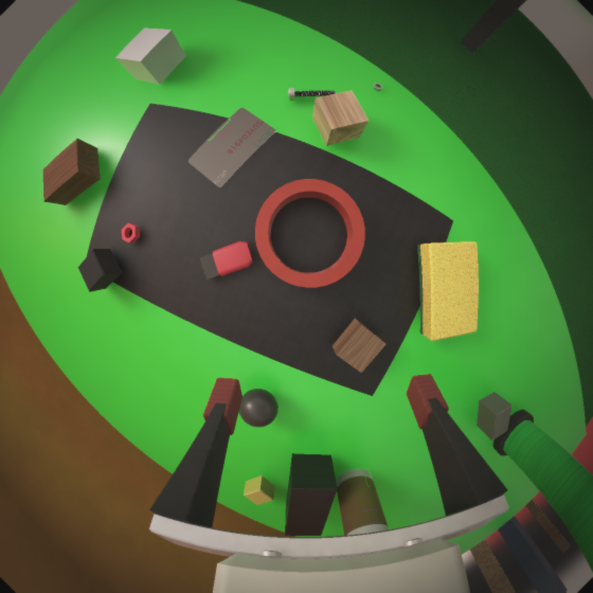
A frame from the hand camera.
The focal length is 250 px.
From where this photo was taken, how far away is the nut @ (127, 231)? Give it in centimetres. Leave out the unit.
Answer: 23.6
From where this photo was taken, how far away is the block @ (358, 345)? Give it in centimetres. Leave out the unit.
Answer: 23.5
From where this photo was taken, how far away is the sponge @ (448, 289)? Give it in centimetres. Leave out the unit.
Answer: 22.5
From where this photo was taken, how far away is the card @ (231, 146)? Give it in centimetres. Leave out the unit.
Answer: 22.8
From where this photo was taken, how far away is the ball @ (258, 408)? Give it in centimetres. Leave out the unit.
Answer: 23.1
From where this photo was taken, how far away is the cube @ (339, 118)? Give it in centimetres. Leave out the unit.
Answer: 19.1
